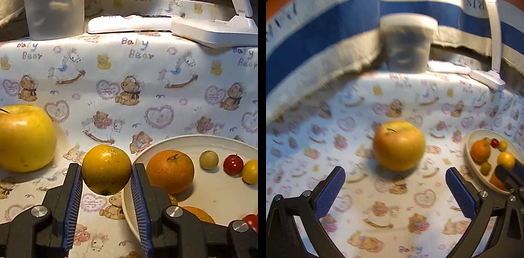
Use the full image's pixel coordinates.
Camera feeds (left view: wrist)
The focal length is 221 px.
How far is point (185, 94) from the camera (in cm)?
25.1
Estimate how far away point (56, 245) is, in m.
0.063
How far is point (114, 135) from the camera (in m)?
0.286
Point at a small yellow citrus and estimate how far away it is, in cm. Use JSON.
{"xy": [107, 168], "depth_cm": 11.0}
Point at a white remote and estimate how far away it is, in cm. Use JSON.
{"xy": [129, 23], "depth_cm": 27.5}
